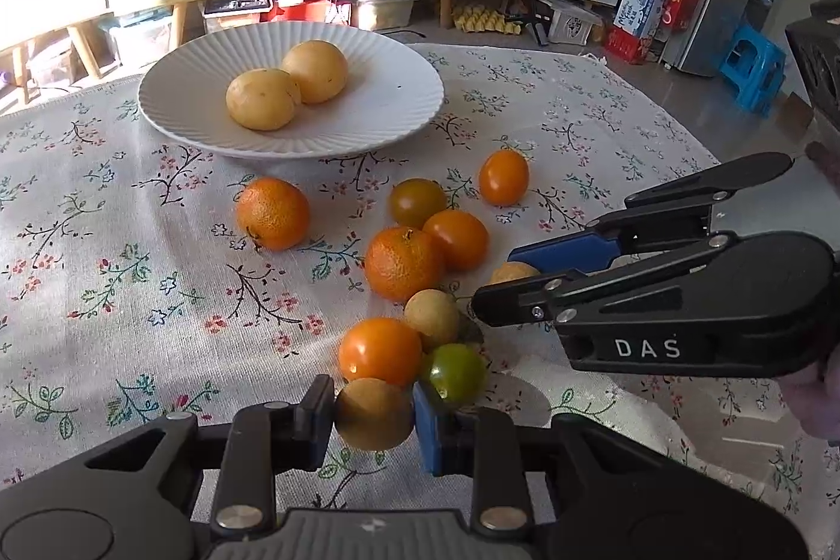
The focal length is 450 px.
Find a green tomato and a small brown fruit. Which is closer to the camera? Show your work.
Green tomato: pixel (456, 372), depth ≈ 17.2 cm
Small brown fruit: pixel (375, 413), depth ≈ 14.0 cm
Comparison: 14.0 < 17.2
Closer: small brown fruit
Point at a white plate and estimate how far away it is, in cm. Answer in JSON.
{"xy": [387, 114], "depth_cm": 28.1}
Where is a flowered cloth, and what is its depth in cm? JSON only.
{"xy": [56, 258], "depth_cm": 20.0}
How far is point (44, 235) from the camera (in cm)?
20.8
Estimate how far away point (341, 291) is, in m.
0.217
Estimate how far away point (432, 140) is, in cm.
29.9
